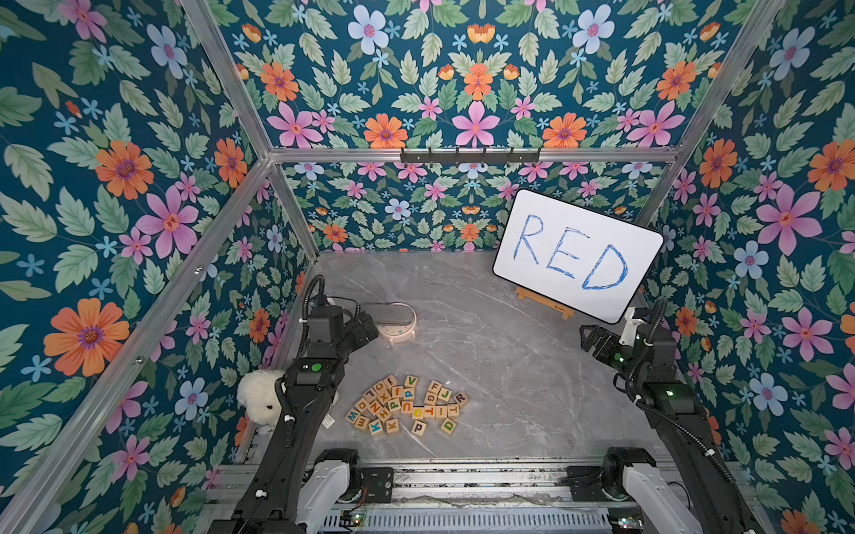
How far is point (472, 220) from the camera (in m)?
1.16
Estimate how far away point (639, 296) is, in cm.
116.2
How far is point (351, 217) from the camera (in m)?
1.14
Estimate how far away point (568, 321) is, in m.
1.03
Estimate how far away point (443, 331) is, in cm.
102.0
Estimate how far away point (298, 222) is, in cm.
113.5
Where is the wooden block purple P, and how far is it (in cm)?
(418, 428), 81.0 cm
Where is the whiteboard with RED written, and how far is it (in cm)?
(593, 264), 94.7 cm
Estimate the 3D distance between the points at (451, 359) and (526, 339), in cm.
24.1
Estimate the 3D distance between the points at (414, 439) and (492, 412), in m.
0.21
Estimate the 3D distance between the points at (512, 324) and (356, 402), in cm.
51.4
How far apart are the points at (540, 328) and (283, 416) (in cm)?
75.7
